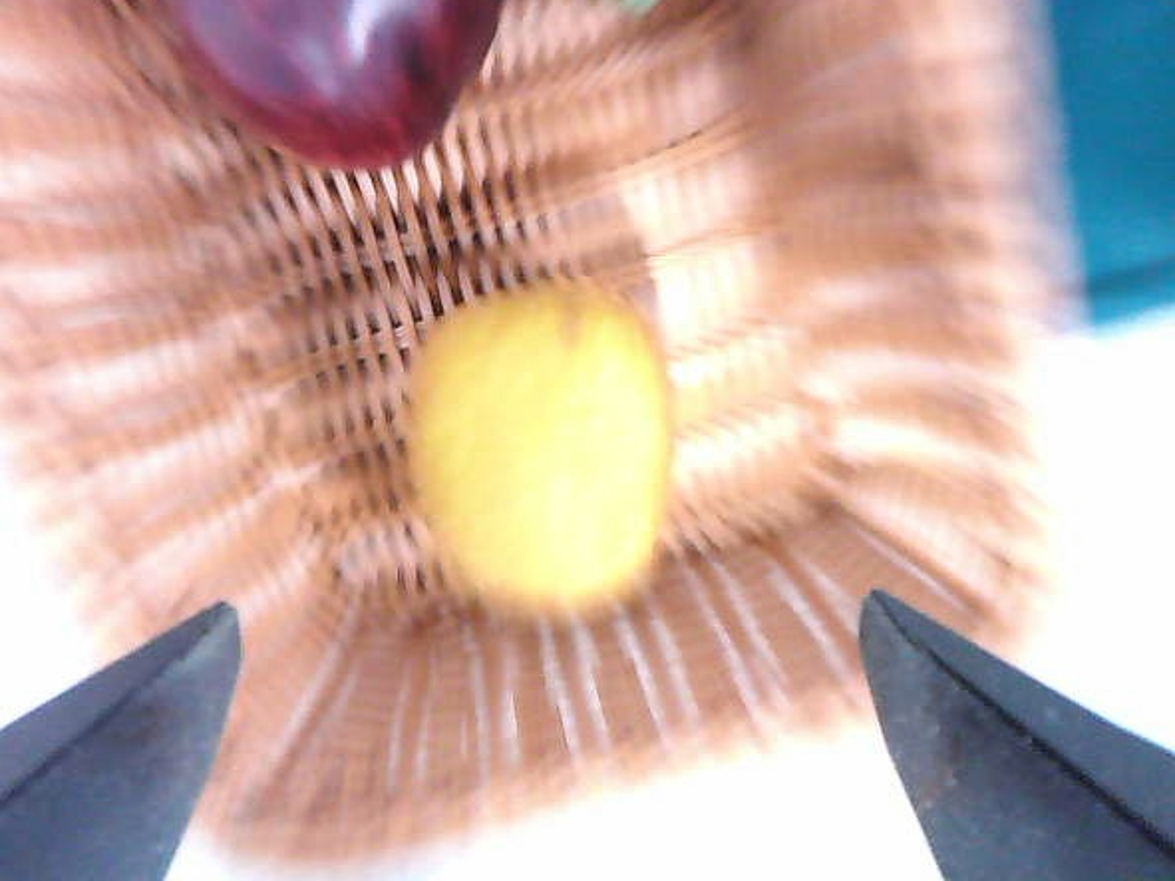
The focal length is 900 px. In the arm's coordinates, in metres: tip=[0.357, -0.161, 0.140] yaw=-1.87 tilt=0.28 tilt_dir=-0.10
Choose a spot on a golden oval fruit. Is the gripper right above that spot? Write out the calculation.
Golden oval fruit: at (539, 446)
Spot straight below the gripper: (575, 527)
Gap right in the image ≈ -0.007 m
Gap up in the image ≈ 0.017 m
Image right, in the arm's axes = (cos(yaw), sin(yaw)) = (cos(-1.87), sin(-1.87)) = (-0.295, -0.956)
Image up, in the arm's axes = (-sin(yaw), cos(yaw)) = (0.956, -0.295)
Move = gap right × image right + gap up × image up = -0.007 × (-0.295, -0.956) + 0.017 × (0.956, -0.295) = (0.018, 0.002) m
New position = tip + move = (0.357, -0.161) + (0.018, 0.002) = (0.375, -0.159) m
Length of the move = √(0.018² + 0.002²) = 0.018 m
Lined up (within 0.02 m)? 0.018 < 0.02, so yes
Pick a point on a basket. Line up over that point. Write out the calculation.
Basket: at (838, 327)
Spot straight below the gripper: (575, 527)
Gap right in the image ≈ 0.057 m
Gap up in the image ≈ 0.040 m
Image right, in the arm's axes = (cos(yaw), sin(yaw)) = (cos(-1.87), sin(-1.87)) = (-0.295, -0.956)
Image up, in the arm's axes = (-sin(yaw), cos(yaw)) = (0.956, -0.295)
Move = gap right × image right + gap up × image up = 0.057 × (-0.295, -0.956) + 0.040 × (0.956, -0.295) = (0.021, -0.066) m
New position = tip + move = (0.357, -0.161) + (0.021, -0.066) = (0.378, -0.227) m
Length of the move = √(0.021² + (-0.066)²) = 0.069 m
Lined up already (within 0.02 m)? 0.069 ≥ 0.02, so no
